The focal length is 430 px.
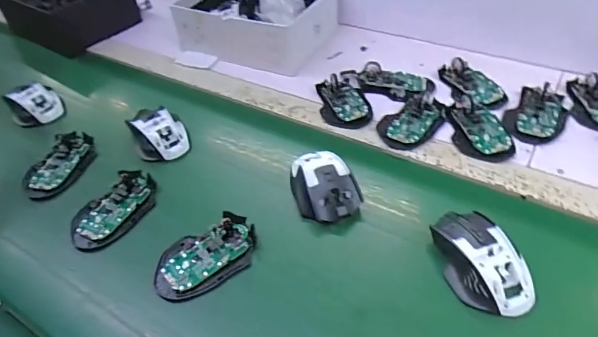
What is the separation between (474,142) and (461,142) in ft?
0.057

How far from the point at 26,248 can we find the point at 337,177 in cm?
37.2

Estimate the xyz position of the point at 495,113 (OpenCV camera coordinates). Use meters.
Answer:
(0.275, -0.077, 0.610)

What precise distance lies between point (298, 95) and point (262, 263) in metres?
0.303

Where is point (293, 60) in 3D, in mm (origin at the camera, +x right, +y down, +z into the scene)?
(-9, -183, 735)

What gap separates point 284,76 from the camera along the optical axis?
0.711 metres

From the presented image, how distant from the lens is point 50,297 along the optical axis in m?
0.435

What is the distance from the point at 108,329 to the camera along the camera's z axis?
41.5cm

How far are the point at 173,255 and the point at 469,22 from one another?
0.734 meters

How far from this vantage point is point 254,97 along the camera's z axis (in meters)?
0.683

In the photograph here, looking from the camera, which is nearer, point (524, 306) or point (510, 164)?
point (524, 306)

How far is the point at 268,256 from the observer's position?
46.5 centimetres

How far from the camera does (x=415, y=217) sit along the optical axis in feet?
1.620

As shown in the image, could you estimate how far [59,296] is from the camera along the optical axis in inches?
17.22

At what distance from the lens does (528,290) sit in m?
0.405

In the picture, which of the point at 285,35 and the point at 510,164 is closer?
the point at 510,164

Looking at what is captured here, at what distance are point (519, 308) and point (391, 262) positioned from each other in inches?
4.87

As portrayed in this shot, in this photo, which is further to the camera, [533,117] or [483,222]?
[533,117]

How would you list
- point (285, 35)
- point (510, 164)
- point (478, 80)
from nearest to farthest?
1. point (510, 164)
2. point (478, 80)
3. point (285, 35)

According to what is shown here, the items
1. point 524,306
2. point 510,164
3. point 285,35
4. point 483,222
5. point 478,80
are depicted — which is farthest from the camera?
point 285,35

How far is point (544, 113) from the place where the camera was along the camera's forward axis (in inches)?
23.32

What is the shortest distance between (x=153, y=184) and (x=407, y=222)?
316 mm

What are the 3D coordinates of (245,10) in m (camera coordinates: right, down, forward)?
(-0.099, -0.287, 0.788)
